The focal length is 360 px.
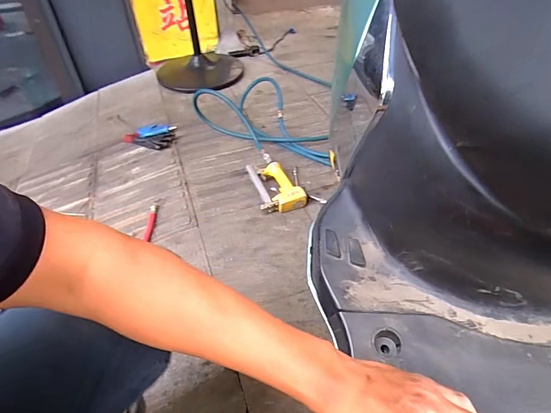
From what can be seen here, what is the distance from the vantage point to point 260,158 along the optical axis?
44.98 inches

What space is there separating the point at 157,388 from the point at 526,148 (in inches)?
29.44

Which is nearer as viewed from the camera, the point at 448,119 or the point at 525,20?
the point at 525,20

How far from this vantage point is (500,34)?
0.207 metres

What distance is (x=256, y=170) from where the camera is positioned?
107.5cm

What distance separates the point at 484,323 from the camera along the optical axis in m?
0.378

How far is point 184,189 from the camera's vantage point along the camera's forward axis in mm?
1086

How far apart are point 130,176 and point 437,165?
1.105m

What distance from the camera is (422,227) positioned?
1.120 ft

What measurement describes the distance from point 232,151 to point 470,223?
99.6cm

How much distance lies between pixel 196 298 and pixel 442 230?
0.223 metres

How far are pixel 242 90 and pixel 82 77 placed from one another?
3.090 feet

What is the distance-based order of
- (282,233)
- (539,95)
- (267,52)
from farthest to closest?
(267,52)
(282,233)
(539,95)

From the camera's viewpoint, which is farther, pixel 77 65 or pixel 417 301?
pixel 77 65

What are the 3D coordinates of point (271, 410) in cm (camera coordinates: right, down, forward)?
(-0.8, 36.8, 67.3)

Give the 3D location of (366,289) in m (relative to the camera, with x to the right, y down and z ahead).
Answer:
(0.102, 0.092, 0.408)

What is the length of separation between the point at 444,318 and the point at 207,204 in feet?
2.511

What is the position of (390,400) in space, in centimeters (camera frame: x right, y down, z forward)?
(9.4, 15.7, 30.1)

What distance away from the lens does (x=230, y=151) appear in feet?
3.967

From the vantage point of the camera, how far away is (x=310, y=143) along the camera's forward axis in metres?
1.217

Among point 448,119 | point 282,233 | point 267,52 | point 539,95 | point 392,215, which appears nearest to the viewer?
point 539,95

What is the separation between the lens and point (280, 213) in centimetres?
100.7

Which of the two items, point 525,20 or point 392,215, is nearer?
point 525,20
